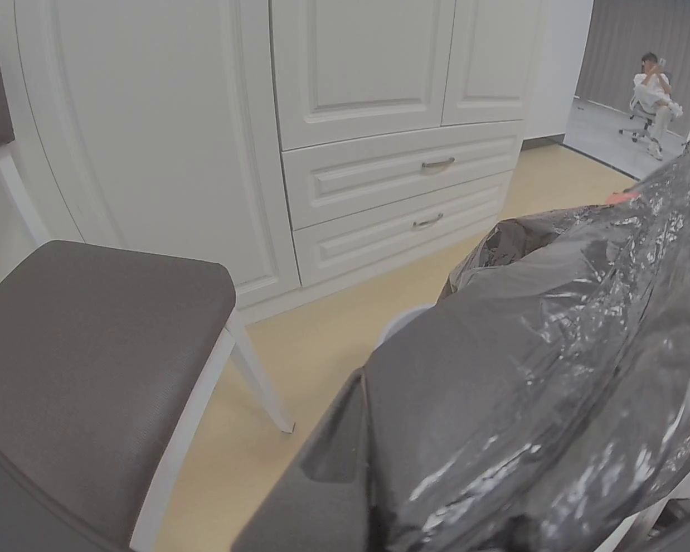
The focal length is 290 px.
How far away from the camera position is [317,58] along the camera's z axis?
1.351 ft

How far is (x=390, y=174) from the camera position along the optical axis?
2.132ft

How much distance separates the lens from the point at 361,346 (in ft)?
2.381

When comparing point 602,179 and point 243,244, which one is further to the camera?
point 602,179

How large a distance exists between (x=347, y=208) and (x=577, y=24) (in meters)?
2.233

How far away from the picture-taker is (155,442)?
17.7 cm

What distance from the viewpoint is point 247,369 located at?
0.387 meters

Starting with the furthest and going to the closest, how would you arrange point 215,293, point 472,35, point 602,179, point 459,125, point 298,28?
1. point 602,179
2. point 459,125
3. point 472,35
4. point 298,28
5. point 215,293

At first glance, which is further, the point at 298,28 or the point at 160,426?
the point at 298,28

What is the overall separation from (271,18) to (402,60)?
273mm

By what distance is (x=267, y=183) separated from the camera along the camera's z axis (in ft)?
1.753

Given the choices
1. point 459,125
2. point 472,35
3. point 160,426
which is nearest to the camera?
point 160,426

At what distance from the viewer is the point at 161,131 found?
38.9 centimetres

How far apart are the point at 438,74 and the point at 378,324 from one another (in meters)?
0.638

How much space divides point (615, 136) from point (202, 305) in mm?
4257

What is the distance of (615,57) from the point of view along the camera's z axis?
2.778m

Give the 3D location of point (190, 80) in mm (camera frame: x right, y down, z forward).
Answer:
(-250, -288, 356)

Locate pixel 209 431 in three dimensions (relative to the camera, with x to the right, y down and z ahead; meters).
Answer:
(-0.293, 0.340, 0.578)

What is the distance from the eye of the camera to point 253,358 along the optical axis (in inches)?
15.41

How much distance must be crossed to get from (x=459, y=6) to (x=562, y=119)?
2.100 meters

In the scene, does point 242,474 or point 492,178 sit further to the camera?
point 492,178

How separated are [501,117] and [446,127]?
234 millimetres

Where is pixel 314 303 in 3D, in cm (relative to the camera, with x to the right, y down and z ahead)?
(-8.8, 7.9, 83.0)
